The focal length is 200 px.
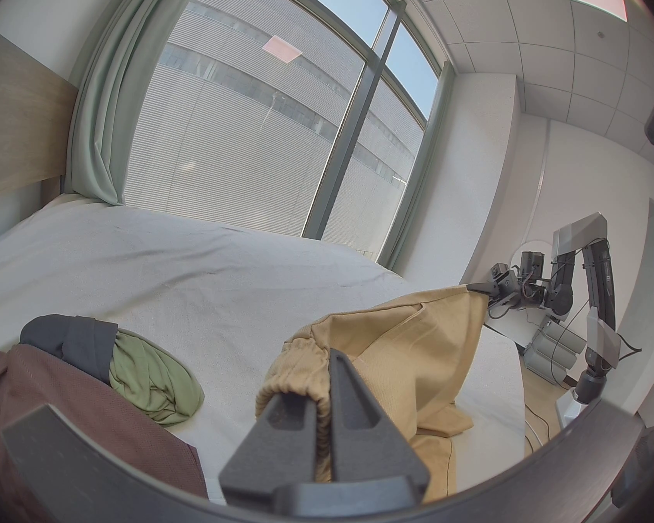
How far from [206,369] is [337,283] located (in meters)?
0.61

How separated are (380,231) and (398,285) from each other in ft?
3.56

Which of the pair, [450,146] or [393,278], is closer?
[393,278]

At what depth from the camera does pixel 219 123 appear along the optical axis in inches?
35.29

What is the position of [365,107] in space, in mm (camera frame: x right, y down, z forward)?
(315, -1187, 1286)

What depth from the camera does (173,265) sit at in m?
0.45

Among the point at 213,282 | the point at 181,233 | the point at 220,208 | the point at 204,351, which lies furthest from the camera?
the point at 220,208

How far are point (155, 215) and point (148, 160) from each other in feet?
1.21

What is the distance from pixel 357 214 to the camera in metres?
1.80

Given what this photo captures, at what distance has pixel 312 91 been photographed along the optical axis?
3.670 feet

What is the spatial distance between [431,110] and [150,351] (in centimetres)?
277.2

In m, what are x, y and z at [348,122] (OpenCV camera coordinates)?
(0.176, -1.078, 1.345)

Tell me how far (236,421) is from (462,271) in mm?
2135

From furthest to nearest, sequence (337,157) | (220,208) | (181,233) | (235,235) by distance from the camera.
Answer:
(337,157) > (220,208) > (235,235) > (181,233)

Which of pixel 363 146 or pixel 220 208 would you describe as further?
pixel 363 146

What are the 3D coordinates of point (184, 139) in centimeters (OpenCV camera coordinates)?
(-77.4, -65.7, 82.1)

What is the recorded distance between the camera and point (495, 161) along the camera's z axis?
1.49m

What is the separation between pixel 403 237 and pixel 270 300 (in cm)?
188.4

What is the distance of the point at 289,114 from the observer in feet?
3.66

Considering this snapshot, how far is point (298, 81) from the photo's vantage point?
3.373 feet

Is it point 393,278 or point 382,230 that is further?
point 382,230

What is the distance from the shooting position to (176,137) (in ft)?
2.58

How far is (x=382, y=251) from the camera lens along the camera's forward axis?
2.11m
